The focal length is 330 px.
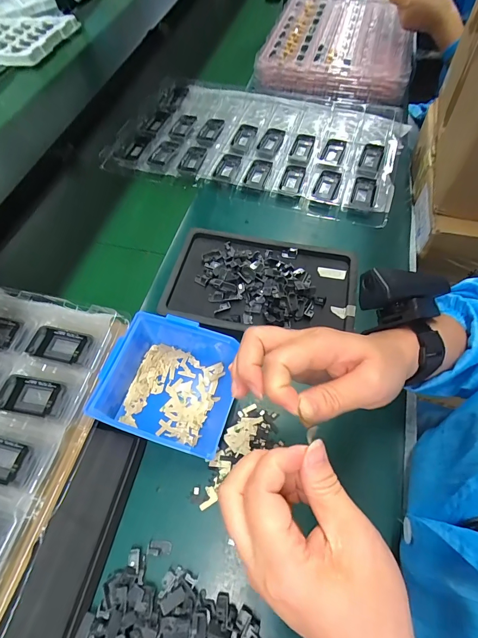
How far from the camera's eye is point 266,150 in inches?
23.33

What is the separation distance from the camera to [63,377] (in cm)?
34.0

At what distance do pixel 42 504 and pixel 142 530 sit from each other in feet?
0.32

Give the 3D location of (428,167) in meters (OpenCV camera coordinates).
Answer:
(0.299, -0.240, 0.516)

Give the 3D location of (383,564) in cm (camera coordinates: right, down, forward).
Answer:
(7.3, 12.3, 16.3)

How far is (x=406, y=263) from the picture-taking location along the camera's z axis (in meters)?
0.52

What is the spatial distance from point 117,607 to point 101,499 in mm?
88

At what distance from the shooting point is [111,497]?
12.37 inches

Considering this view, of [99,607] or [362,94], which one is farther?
[362,94]

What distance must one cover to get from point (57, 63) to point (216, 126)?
62.8 centimetres

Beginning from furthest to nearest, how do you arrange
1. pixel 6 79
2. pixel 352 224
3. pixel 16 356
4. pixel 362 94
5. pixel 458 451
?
pixel 6 79, pixel 362 94, pixel 352 224, pixel 16 356, pixel 458 451

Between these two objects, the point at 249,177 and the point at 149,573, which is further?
the point at 249,177

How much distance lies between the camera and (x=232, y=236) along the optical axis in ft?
1.58

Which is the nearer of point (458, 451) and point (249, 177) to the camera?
point (458, 451)

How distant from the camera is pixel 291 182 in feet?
1.83

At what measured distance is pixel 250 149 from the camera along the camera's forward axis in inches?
23.44

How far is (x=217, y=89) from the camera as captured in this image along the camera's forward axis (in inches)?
26.51

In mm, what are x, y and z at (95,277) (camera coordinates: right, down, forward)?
(-234, -68, 530)

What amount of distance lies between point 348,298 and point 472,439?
0.24 meters

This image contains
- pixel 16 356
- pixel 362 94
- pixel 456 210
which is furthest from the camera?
pixel 362 94

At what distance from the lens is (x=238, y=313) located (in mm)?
421

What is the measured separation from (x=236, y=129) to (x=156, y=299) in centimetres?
39.0

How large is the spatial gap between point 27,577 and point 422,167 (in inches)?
28.52
